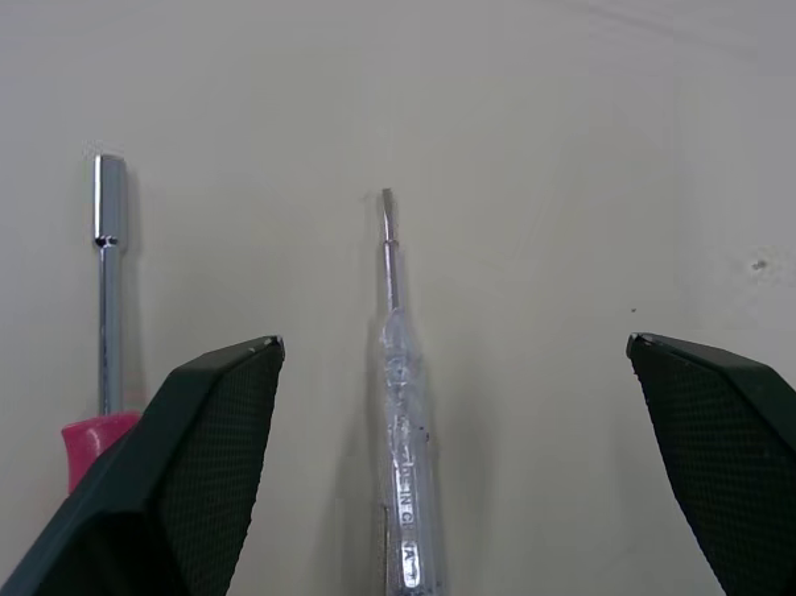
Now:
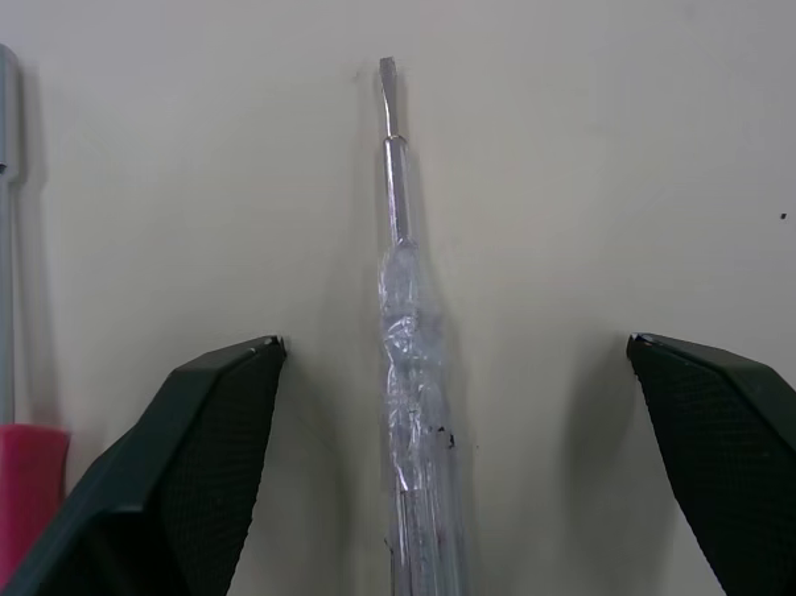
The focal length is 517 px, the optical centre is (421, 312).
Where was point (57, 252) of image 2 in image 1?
[148, 303]
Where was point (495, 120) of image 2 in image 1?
[457, 236]
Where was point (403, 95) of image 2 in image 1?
[397, 215]
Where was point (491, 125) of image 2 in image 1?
[454, 239]
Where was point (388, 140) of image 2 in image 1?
[387, 243]
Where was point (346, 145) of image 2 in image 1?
[358, 245]
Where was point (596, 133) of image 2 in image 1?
[521, 249]
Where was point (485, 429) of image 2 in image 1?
[444, 435]
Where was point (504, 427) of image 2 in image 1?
[457, 434]
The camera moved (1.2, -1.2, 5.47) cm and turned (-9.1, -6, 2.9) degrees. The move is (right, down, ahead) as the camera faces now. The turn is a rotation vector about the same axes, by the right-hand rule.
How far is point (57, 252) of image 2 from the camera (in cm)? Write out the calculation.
Match in image 1: (148, 303)
Lens distortion: small
Corrected for the turn = (148, 303) rotated by (9.1, 6, -2.9) degrees = (209, 234)
Parallax in x = 209 - 57 = 152 px
Pixels from centre = 209 - 421 = -212 px
Depth = (focal length · move right - pixels from centre · move ahead) / parallax = (517 · 1.2 - (-212) · 5.47) / 152 = (620.4 - (-1159.64)) / 152 = 1780.04 / 152 = 11.7 cm
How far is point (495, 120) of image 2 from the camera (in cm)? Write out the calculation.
Match in image 1: (457, 236)
Lens distortion: small
Corrected for the turn = (457, 236) rotated by (9.1, 6, -2.9) degrees = (508, 144)
Parallax in y = 144 - 120 = 24 px
Pixels from centre = 144 - 312 = -168 px
Depth = (focal length · move down - pixels from centre · move ahead) / parallax = (517 · (-1.2) - (-168) · 5.47) / 24 = (-620.4 - (-918.96)) / 24 = 298.56 / 24 = 12.4 cm
